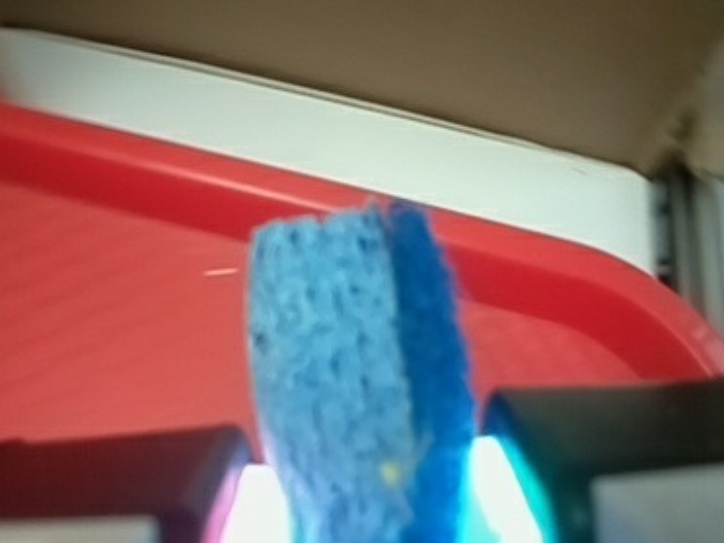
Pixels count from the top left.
- Please compare the spot at pixel column 374, row 135 and the spot at pixel column 621, row 14 and say which is nearer to the camera. Answer in a sentence.
- The spot at pixel column 621, row 14 is in front.
- Taking depth into account, what's the distance between the spot at pixel column 621, row 14 and the spot at pixel column 411, row 176 (millimetres)? Tell me briefly.
- 80mm or so.
- Depth reading at the spot at pixel column 392, row 154 (millimetres)? Tell me briefly.
- Estimated at 215mm.
- How long would a straight line from the spot at pixel column 392, row 154 to the spot at pixel column 573, row 168 be (millimetres)? Tell me briefly.
- Looks like 64mm.
- Nearer to camera: the spot at pixel column 573, row 168, or the spot at pixel column 8, row 129? Answer in a sentence.
- The spot at pixel column 8, row 129 is nearer.
- Would you say the spot at pixel column 411, row 176 or the spot at pixel column 549, row 269 is farther from the camera? Answer in a sentence.
- It would be the spot at pixel column 411, row 176.
